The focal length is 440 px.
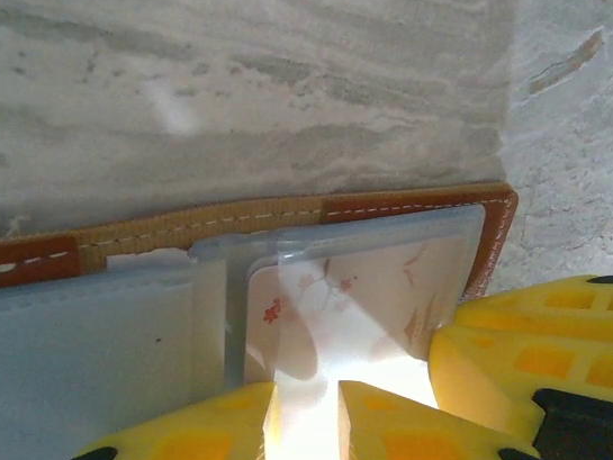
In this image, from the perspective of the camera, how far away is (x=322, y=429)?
0.099 m

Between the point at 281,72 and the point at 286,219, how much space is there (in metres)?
0.025

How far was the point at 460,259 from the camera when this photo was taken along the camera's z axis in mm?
101

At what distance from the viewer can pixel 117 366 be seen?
0.215 ft

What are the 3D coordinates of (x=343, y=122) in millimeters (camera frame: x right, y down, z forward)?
(7, -20, 82)

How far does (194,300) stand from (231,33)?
0.041 m

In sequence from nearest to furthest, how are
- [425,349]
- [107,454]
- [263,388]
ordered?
[107,454], [263,388], [425,349]

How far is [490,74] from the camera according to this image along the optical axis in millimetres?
95

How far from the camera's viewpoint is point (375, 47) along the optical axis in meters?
0.079

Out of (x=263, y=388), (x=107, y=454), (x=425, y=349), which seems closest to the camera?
(x=107, y=454)

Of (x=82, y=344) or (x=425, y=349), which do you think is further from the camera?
(x=425, y=349)

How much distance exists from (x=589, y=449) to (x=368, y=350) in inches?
1.68

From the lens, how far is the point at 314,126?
80 mm

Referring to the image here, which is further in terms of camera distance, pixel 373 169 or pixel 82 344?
pixel 373 169

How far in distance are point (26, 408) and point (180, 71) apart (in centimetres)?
5.3

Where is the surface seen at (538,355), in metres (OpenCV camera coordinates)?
(0.047, 0.026, 0.089)

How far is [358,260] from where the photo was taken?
0.281 ft

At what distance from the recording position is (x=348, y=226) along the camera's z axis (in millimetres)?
85

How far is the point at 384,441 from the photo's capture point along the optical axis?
6.6 cm

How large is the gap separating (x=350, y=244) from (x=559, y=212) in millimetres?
82

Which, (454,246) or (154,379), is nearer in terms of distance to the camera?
(154,379)

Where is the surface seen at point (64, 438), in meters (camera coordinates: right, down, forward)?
(-0.036, 0.031, 0.064)
